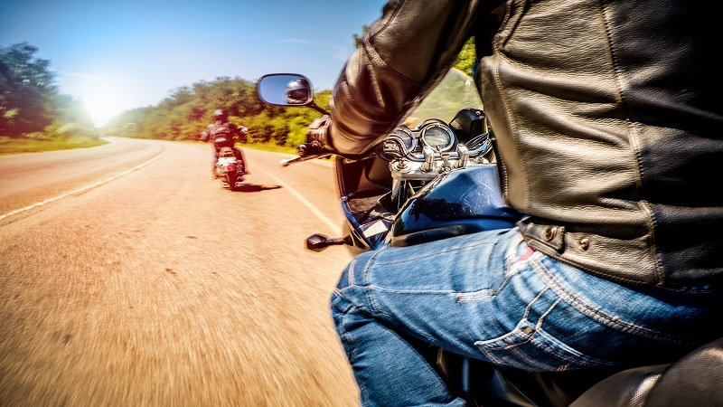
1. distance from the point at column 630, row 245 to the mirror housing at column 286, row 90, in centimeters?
Somewhere around 86 cm.
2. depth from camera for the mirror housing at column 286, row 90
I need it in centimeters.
Depth: 110 cm.
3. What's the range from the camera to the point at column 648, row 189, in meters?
Looks like 0.52 m.
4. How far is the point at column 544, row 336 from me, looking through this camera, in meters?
It's about 0.58 m away.
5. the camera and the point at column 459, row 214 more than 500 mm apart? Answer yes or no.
yes
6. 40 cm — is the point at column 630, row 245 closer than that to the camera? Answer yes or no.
no
